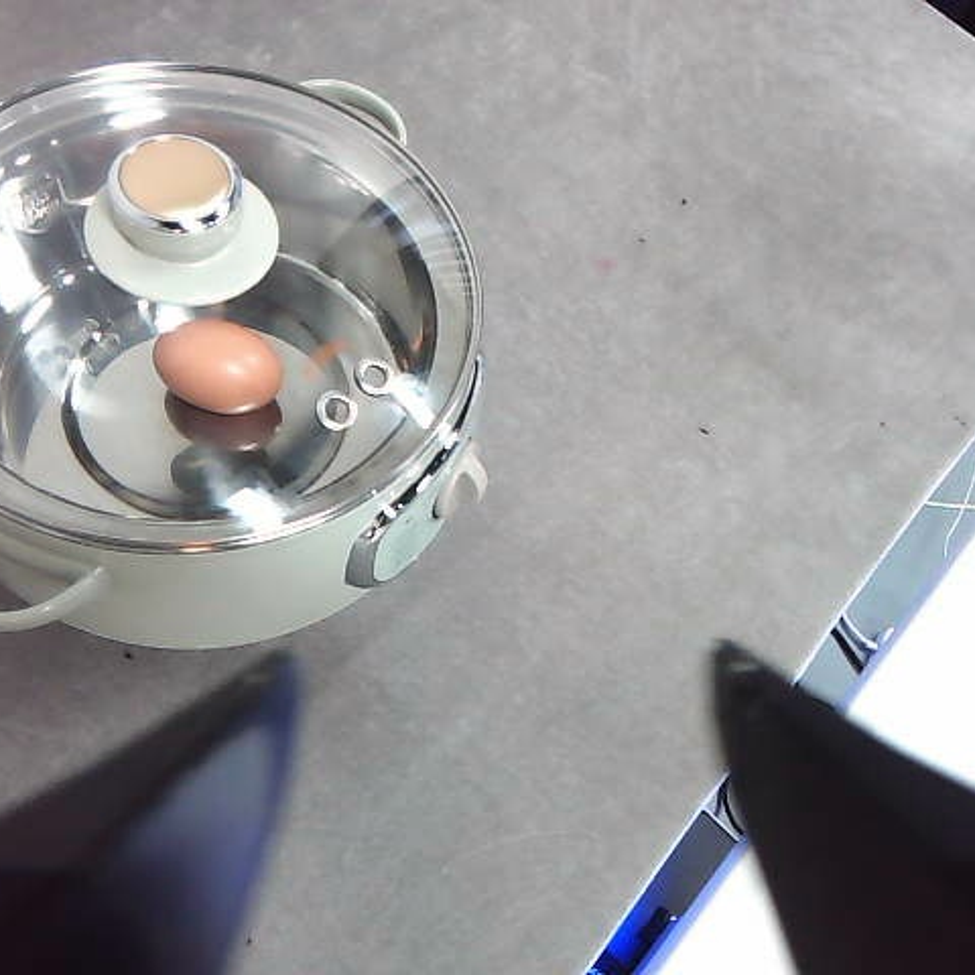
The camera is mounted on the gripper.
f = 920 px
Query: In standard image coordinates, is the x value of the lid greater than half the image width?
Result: no
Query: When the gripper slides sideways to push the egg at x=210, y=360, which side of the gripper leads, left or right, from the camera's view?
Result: left
